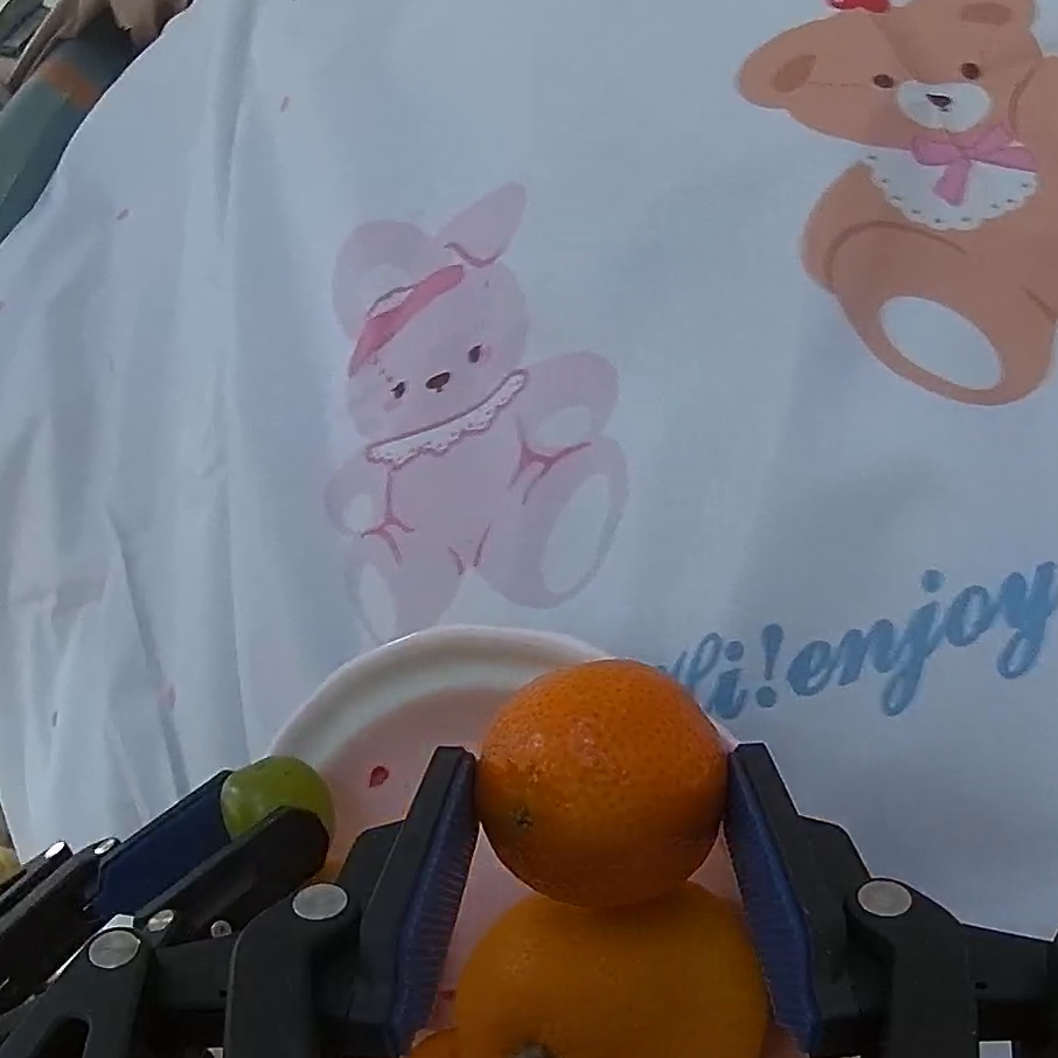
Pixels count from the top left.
Question: To pick up the small orange at 603,773, how wide is it across?
Answer: 4.0 centimeters

Question: For the sheet at 960,289 and the small orange at 603,773, whose distance to the camera is larger?
Answer: the sheet

Question: Compute the norm of the vector from the sheet at 960,289 to the small orange at 603,773.
Answer: 12.3 centimeters

